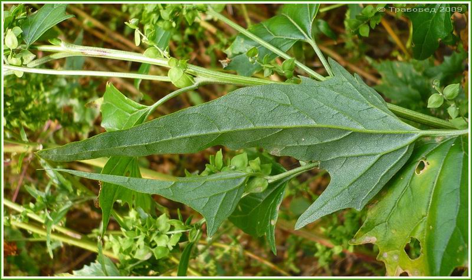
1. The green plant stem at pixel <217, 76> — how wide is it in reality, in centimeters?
0.3 cm
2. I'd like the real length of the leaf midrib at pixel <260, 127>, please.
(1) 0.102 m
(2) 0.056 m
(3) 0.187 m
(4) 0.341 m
1
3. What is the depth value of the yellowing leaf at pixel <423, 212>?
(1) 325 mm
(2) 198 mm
2
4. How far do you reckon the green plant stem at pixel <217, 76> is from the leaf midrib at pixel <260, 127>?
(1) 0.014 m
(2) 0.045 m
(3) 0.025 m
3
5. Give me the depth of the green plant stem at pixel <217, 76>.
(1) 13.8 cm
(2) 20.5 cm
2
